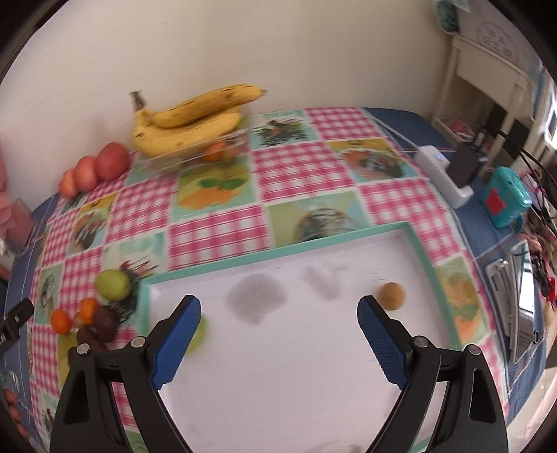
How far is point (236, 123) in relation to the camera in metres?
0.277

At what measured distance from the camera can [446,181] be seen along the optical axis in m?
0.243

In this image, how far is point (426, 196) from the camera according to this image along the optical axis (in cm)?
24.4

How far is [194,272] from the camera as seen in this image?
0.644 feet

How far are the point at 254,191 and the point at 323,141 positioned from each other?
16.0 centimetres

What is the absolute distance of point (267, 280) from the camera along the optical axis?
0.209m

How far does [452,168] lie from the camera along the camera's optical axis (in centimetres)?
22.6

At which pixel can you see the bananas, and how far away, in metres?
(190, 118), 0.267 metres

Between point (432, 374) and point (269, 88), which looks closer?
point (432, 374)

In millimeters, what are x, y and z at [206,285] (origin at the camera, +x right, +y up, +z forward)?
(-73, -47, 207)

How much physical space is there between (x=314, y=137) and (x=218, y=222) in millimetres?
222

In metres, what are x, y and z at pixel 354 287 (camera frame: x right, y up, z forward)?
(0.076, -0.047, 0.198)

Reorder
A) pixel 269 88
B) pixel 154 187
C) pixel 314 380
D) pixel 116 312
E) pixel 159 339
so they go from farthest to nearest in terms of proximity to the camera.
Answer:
pixel 269 88 > pixel 154 187 > pixel 116 312 > pixel 314 380 > pixel 159 339

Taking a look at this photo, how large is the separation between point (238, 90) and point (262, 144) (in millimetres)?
103

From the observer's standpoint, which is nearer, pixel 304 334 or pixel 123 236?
pixel 304 334

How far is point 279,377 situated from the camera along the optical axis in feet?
0.524

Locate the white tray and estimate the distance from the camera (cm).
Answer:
(420,253), 18.8 cm

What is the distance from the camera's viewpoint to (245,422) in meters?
0.137

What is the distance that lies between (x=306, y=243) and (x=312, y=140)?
0.706 feet
